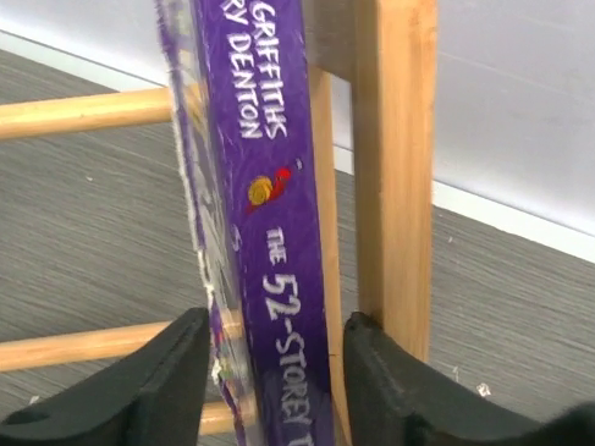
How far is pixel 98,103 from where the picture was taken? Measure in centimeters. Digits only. 22.9
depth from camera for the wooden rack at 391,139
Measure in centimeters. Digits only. 11.1
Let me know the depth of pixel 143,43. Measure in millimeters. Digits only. 376
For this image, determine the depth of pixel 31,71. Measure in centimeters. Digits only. 39.0
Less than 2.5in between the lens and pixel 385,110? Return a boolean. False
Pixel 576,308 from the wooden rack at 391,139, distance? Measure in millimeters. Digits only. 279
